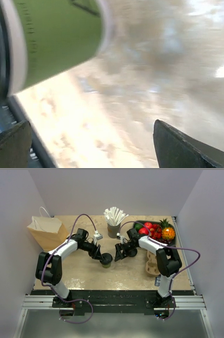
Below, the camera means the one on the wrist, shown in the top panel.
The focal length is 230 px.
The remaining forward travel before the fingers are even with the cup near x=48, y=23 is 0.038 m.
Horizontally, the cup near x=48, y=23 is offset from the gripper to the left.
